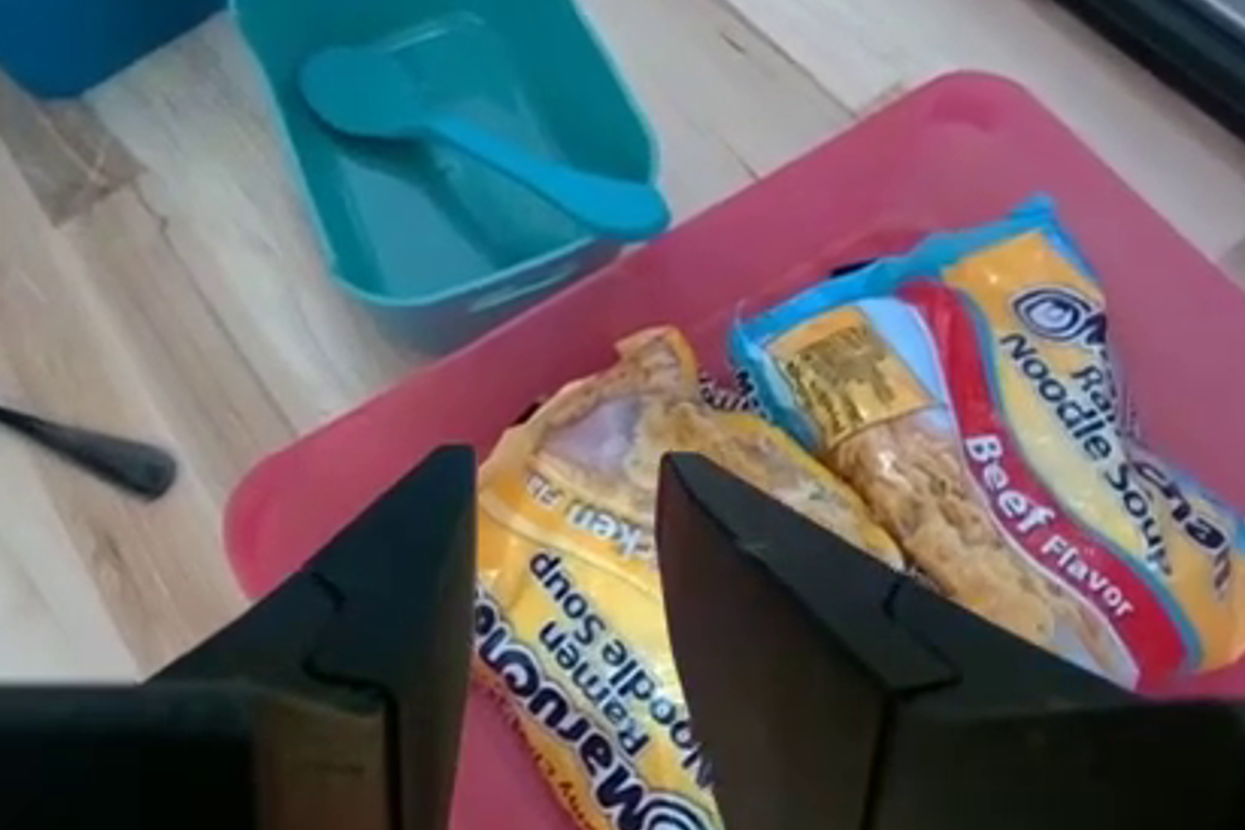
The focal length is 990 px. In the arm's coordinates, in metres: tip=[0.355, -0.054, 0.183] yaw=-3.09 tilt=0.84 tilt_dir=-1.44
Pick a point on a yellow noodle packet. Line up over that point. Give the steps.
Yellow noodle packet: at (571, 655)
Going straight down, the gripper lands at: (576, 677)
Error right in the picture ≈ -0.001 m
Error up in the picture ≈ 0.005 m
Picture right, in the arm's axes = (cos(yaw), sin(yaw)) = (cos(-3.09), sin(-3.09)) = (-0.999, -0.052)
Picture up, in the arm's axes = (-sin(yaw), cos(yaw)) = (0.052, -0.999)
Move = error right × picture right + error up × picture up = -0.001 × (-0.999, -0.052) + 0.005 × (0.052, -0.999) = (0.001, -0.005) m
New position = tip + move = (0.355, -0.054) + (0.001, -0.005) = (0.356, -0.059) m
Distance to move = √(0.001² + (-0.005)²) = 0.005 m
Lined up before moving (within 0.02 m)? 0.005 < 0.02, so yes
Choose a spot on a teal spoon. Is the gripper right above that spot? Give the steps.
Teal spoon: at (361, 92)
Going straight down, the gripper lands at: (576, 677)
Error right in the picture ≈ -0.071 m
Error up in the picture ≈ 0.211 m
Picture right, in the arm's axes = (cos(yaw), sin(yaw)) = (cos(-3.09), sin(-3.09)) = (-0.999, -0.052)
Picture up, in the arm's axes = (-sin(yaw), cos(yaw)) = (0.052, -0.999)
Move = error right × picture right + error up × picture up = -0.071 × (-0.999, -0.052) + 0.211 × (0.052, -0.999) = (0.082, -0.207) m
New position = tip + move = (0.355, -0.054) + (0.082, -0.207) = (0.437, -0.261) m
Distance to move = √(0.082² + (-0.207)²) = 0.223 m
Lined up (within 0.02 m)? 0.223 ≥ 0.02, so no
